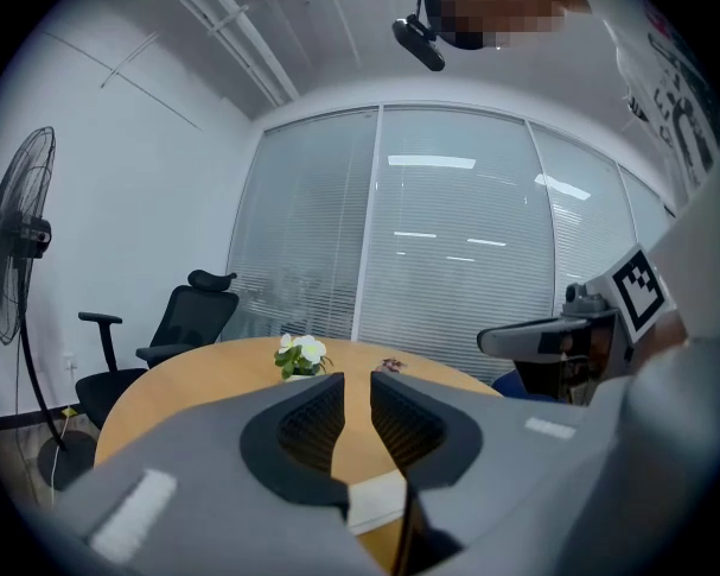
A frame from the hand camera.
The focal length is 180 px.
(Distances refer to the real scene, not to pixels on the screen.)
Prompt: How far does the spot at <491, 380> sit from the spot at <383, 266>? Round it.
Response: about 35 inches

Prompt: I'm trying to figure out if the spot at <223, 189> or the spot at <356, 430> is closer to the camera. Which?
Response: the spot at <356, 430>

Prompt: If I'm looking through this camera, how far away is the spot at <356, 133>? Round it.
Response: about 41 inches

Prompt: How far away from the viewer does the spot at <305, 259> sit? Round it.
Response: about 42 inches

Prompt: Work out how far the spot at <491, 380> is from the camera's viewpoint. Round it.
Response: about 31 inches

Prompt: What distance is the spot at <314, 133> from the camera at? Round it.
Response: about 43 inches

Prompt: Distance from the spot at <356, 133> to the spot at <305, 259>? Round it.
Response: about 38 inches

